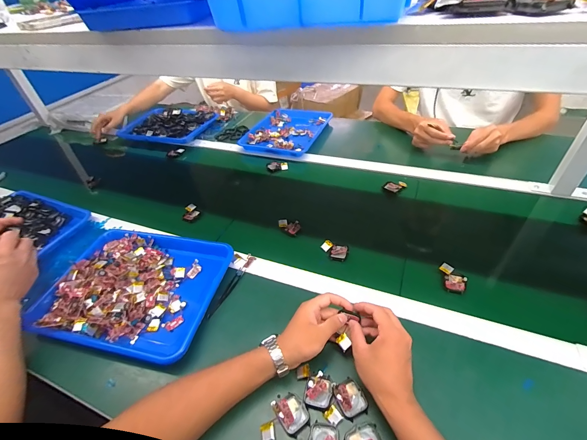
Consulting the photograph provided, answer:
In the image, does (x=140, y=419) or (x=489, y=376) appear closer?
(x=140, y=419)

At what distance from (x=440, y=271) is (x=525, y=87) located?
36.1cm

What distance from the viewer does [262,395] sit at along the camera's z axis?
16.29 inches

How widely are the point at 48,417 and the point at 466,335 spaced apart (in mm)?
682

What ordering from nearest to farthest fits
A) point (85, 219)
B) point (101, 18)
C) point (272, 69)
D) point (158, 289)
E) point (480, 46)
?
point (480, 46) → point (272, 69) → point (101, 18) → point (158, 289) → point (85, 219)

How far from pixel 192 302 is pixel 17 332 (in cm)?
27.3

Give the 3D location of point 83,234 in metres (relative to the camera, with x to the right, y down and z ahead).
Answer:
(-0.514, 0.035, 0.712)

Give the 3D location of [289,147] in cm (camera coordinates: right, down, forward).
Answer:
(-1.3, -23.0, 92.1)

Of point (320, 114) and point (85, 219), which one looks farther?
point (320, 114)

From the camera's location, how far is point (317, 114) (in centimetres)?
107.3

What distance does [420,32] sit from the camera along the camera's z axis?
0.274m

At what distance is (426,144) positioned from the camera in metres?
0.835

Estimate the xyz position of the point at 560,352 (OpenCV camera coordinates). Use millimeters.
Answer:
(393, 194, 428)

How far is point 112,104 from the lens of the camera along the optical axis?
1.315m

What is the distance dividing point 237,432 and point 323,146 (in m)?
0.849

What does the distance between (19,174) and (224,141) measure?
30.17 inches

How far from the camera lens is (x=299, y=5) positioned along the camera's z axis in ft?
0.929

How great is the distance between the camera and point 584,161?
612 mm

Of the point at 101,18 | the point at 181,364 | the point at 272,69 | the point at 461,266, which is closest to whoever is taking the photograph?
the point at 272,69

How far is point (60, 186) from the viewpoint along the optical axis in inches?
51.82

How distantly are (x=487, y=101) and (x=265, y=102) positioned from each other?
0.841 m

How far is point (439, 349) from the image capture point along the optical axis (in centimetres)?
45.4

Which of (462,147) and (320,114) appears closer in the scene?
(462,147)
